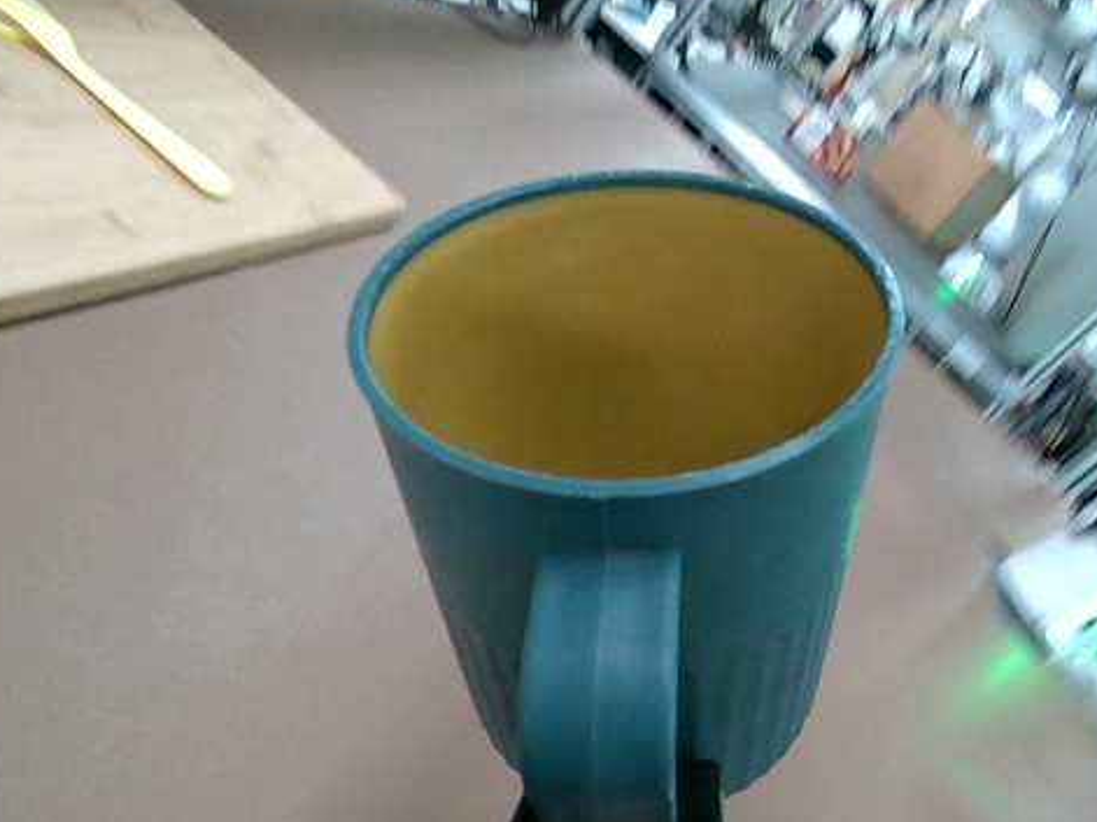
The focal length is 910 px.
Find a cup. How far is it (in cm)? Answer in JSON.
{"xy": [623, 373], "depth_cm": 16.6}
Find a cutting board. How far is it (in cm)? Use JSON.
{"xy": [54, 210], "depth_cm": 39.3}
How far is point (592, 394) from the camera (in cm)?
16.6
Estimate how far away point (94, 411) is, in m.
0.35
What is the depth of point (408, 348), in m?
0.13
